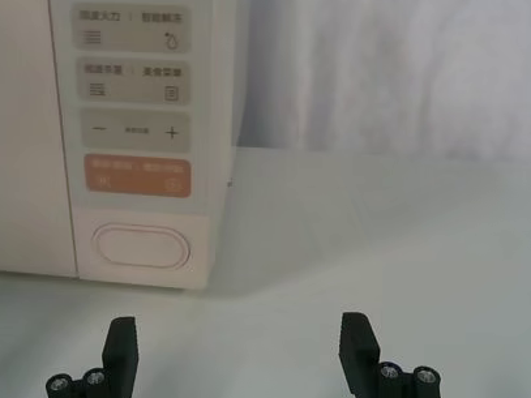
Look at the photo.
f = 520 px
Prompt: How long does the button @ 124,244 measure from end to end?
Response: 5.8 cm

